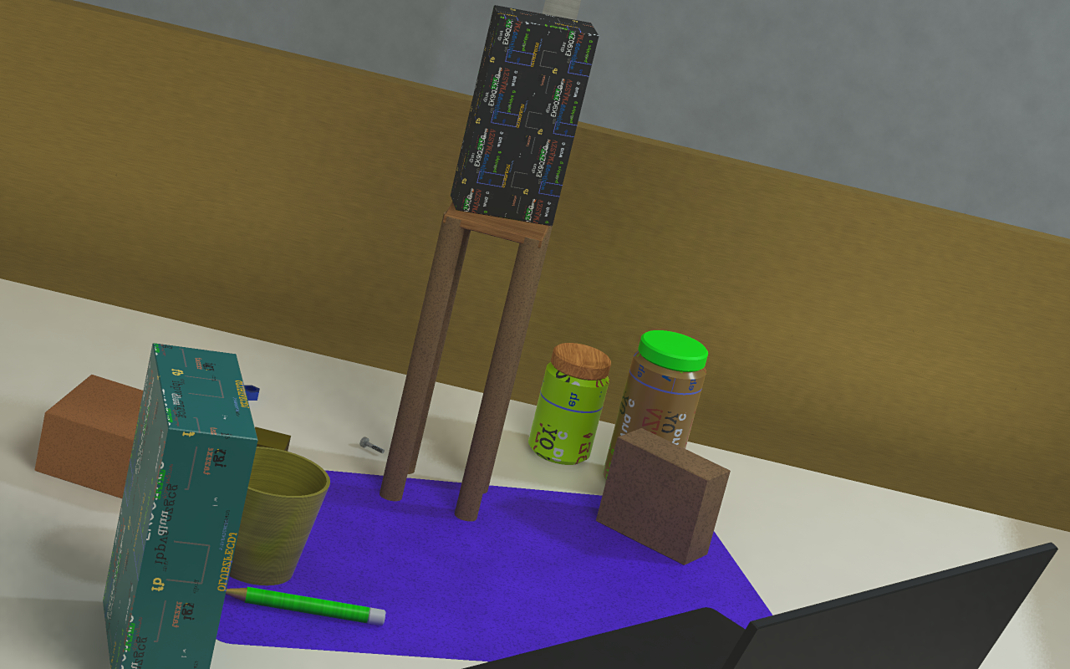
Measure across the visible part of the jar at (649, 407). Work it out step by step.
Physical size ≈ 6.8 cm
Edges: (621, 400), (693, 419)
Size in pixels = √((693 - 621)² + (419 - 400)²) = 74 px
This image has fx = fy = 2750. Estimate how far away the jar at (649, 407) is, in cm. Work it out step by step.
Depth = focal length × physical size / size in pixels = 2750 × 6.8 / 74 = 252.7 cm
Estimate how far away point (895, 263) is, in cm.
272.6
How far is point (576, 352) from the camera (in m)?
2.57
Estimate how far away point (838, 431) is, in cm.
279.1
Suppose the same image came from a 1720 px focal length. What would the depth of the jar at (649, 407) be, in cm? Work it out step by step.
Depth = focal length × physical size / size in pixels = 1720 × 6.8 / 74 = 158.1 cm
